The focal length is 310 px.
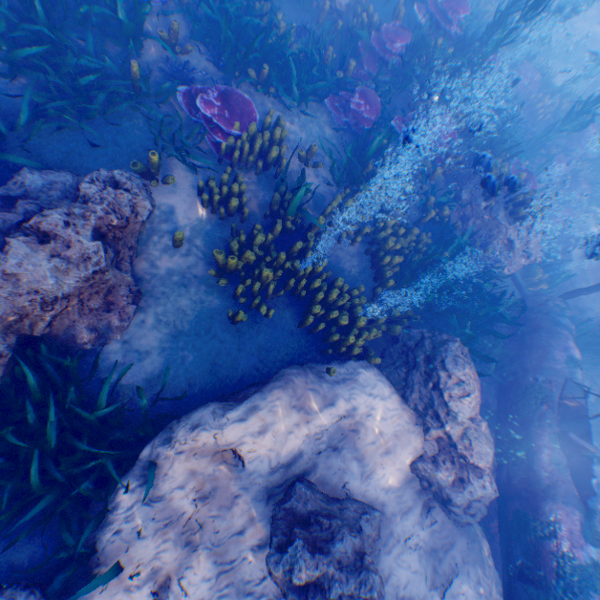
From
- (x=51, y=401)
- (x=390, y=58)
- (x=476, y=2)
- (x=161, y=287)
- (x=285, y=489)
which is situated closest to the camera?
(x=51, y=401)

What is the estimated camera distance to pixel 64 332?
4.00 metres

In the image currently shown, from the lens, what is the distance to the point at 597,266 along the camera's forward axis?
34.4ft

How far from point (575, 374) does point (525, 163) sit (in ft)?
26.1

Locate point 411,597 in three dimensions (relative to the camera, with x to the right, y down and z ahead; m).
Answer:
(1.61, 4.32, 4.42)

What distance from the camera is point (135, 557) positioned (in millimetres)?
3439

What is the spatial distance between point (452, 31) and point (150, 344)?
37.7 feet

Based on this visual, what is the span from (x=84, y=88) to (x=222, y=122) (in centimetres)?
244

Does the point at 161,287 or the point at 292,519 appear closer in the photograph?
the point at 292,519

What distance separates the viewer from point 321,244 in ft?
20.4

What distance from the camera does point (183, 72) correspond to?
6.07 metres

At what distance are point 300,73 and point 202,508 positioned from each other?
8748 mm

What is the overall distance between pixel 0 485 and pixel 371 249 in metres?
6.71

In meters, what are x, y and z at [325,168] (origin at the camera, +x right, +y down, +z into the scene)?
(0.60, -3.10, 7.24)

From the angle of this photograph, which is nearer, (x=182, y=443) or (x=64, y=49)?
(x=182, y=443)

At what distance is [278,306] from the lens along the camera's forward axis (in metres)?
5.66

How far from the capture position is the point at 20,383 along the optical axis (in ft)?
12.4

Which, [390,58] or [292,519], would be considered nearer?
[292,519]

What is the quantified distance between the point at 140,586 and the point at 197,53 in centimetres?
928

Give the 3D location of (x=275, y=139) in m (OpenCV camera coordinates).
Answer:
(-0.48, -3.16, 6.02)

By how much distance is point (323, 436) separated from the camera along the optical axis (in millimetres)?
4571

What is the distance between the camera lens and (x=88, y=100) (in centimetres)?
513

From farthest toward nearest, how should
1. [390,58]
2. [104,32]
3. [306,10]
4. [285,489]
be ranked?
[306,10] > [390,58] > [104,32] > [285,489]
